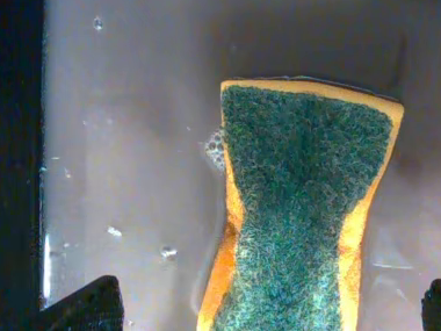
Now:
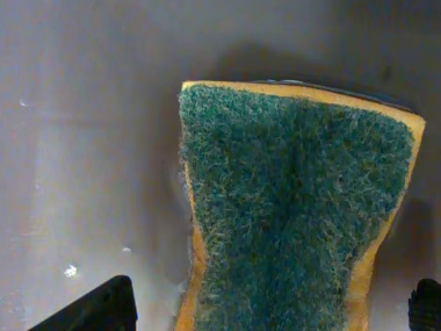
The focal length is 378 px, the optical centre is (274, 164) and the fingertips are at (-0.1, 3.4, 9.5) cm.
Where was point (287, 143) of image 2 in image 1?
[299, 127]
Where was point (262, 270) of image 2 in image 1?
[282, 221]
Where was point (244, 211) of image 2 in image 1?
[269, 178]
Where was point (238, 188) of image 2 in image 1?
[265, 162]
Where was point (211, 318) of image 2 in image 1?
[248, 255]
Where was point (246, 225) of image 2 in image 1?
[271, 188]
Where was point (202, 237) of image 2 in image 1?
[240, 197]
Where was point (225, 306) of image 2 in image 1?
[258, 246]
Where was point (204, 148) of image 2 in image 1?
[240, 132]
